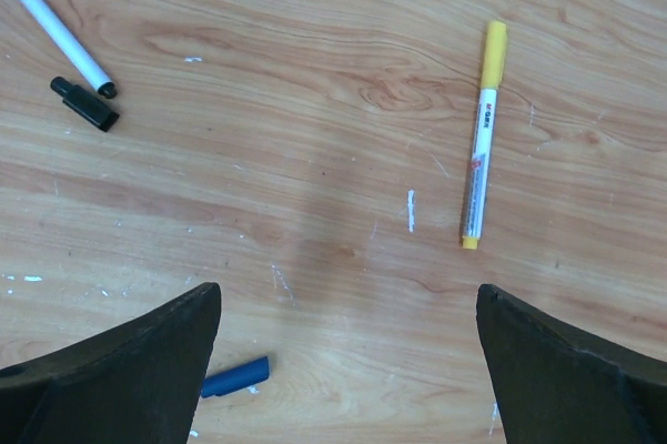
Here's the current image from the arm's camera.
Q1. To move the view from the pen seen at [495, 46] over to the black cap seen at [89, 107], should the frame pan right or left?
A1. Left.

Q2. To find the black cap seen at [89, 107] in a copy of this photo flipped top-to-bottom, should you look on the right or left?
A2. Left.

